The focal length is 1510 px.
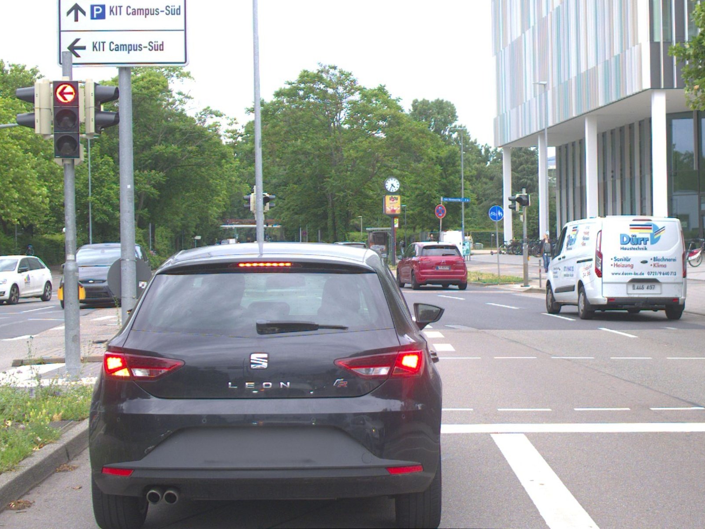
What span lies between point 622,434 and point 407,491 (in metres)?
4.73

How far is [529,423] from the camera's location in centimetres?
1202

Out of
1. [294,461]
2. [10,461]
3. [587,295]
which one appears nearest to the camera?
[294,461]

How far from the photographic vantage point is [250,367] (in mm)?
6797

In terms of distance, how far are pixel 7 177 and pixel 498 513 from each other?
233 feet

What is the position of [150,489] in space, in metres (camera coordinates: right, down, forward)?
(-0.93, 1.03, 6.94)

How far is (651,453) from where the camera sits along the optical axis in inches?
410

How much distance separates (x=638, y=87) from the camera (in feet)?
241

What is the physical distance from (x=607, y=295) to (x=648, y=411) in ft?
50.9

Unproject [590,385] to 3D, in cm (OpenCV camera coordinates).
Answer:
(240, 121, 1520)

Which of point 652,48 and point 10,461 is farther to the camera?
point 652,48

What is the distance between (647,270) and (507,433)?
55.8 ft

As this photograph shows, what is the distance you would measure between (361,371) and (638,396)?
7.82m

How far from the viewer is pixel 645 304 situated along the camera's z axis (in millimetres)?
27778

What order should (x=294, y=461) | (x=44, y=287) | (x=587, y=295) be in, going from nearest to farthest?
(x=294, y=461) → (x=587, y=295) → (x=44, y=287)

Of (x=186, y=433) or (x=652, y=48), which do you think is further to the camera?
(x=652, y=48)

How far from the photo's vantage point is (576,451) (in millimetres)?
10564

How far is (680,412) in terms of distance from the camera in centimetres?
1279

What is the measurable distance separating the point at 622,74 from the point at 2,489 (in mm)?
71168

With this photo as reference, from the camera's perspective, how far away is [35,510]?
826cm

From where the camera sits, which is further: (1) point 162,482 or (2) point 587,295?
(2) point 587,295

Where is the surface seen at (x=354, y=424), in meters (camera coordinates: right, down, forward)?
(0.01, 0.74, 7.04)

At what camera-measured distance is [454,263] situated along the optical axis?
4879cm
